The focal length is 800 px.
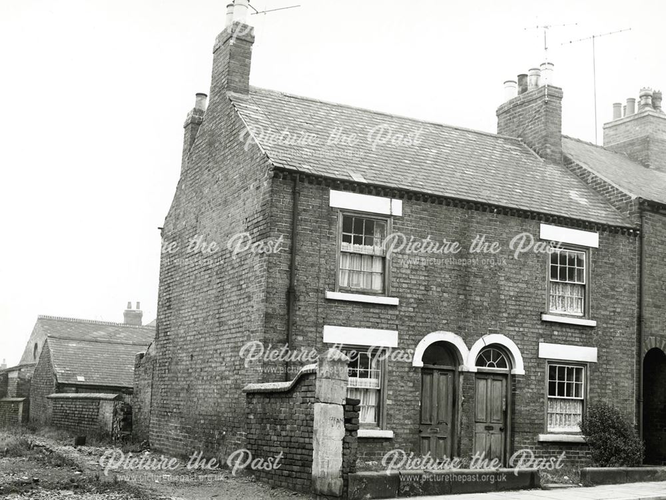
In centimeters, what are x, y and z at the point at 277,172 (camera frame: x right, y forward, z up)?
(-107, 1552, 150)

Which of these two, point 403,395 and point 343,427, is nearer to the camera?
point 343,427

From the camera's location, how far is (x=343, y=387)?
38.7 feet

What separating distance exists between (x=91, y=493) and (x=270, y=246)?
17.9 feet

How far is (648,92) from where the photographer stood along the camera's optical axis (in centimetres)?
2597

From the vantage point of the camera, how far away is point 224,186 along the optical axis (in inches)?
706

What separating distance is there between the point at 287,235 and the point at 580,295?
289 inches

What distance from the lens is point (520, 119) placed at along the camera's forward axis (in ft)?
73.3

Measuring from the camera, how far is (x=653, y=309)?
1898 cm

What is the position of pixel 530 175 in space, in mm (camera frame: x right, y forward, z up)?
(4891, 19922, 1848)

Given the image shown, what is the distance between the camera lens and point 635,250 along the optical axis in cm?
1906

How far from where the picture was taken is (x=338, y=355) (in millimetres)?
11758

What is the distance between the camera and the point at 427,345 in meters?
16.4

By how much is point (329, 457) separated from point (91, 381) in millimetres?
21507

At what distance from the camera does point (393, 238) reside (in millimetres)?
16500

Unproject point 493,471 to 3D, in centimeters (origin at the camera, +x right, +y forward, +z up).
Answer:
(262, 1318, -363)

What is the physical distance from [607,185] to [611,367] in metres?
4.57

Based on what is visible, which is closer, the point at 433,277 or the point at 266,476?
the point at 266,476

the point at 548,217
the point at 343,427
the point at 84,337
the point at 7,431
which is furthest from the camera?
the point at 84,337

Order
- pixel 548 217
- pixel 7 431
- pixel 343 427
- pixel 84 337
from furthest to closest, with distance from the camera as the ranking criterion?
pixel 84 337
pixel 7 431
pixel 548 217
pixel 343 427

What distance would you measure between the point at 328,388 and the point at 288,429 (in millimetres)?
1349

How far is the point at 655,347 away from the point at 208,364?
10.3m

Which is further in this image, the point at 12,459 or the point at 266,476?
the point at 12,459
